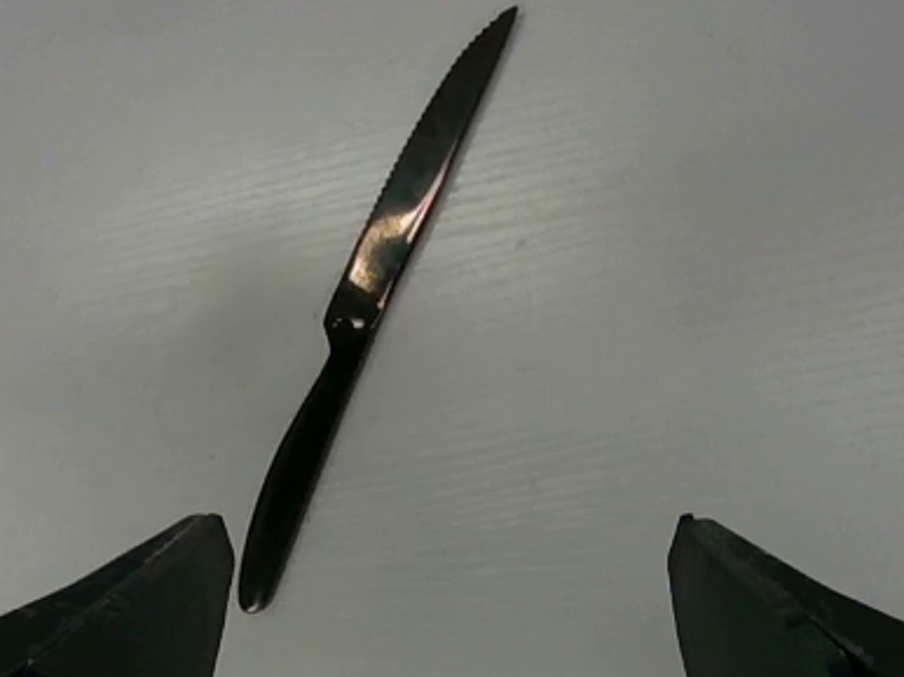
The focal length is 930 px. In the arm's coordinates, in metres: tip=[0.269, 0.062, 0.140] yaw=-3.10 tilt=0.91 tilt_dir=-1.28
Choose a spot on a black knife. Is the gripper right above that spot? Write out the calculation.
Black knife: at (422, 167)
Spot straight below the gripper: (595, 481)
Offset right in the image ≈ -0.054 m
Offset up in the image ≈ 0.100 m
Image right, in the arm's axes = (cos(yaw), sin(yaw)) = (cos(-3.10), sin(-3.10)) = (-0.999, -0.042)
Image up, in the arm's axes = (-sin(yaw), cos(yaw)) = (0.042, -0.999)
Move = offset right * image right + offset up * image up = -0.054 * (-0.999, -0.042) + 0.100 * (0.042, -0.999) = (0.058, -0.098) m
Goal = tip + move = (0.269, 0.062) + (0.058, -0.098) = (0.327, -0.036) m
Length of the move = sqrt(0.058^2 + (-0.098)^2) = 0.114 m
Lined up (within 0.02 m)? 0.114 >= 0.02, so no
